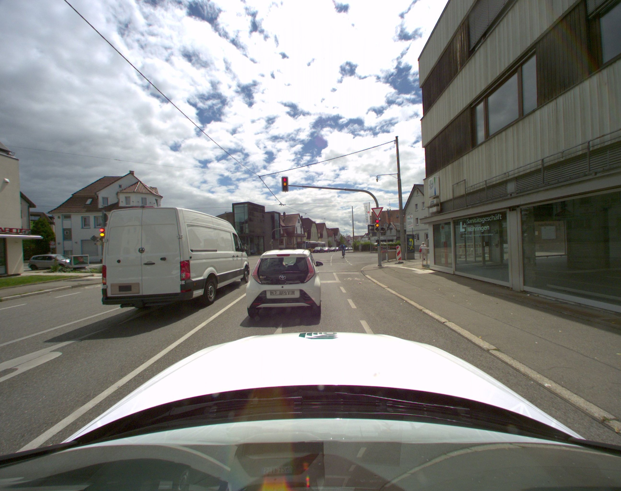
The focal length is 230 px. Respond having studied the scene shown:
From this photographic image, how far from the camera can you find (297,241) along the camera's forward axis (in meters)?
64.5

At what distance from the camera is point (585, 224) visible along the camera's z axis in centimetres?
867

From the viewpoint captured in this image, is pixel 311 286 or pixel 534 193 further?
pixel 534 193

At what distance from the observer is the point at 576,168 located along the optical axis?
4.88 meters

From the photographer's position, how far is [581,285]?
5.95 m

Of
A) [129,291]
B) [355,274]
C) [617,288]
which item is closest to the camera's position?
[129,291]

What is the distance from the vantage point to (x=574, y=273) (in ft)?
25.8

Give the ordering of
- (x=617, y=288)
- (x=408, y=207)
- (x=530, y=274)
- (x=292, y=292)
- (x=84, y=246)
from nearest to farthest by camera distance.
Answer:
(x=292, y=292) → (x=617, y=288) → (x=530, y=274) → (x=84, y=246) → (x=408, y=207)

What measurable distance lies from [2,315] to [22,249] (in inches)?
527

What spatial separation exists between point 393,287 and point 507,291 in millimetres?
3161

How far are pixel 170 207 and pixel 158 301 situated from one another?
6.90ft

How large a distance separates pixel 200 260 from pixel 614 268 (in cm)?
1390

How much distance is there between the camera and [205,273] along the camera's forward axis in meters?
6.14

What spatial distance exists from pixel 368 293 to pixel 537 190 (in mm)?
4914

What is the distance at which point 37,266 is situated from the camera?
2332 cm

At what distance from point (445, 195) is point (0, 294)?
18.5 meters

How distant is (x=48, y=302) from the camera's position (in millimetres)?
7929

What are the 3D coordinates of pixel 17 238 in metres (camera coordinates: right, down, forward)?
(-17.97, -0.35, 14.04)

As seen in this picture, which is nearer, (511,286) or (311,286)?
(311,286)

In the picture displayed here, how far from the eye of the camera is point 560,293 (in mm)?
5319

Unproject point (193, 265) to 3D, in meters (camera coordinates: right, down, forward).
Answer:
(-2.93, 0.51, 5.62)

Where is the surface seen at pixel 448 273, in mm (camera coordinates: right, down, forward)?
(5692, 1247, 9887)

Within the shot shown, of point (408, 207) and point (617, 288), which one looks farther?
point (408, 207)
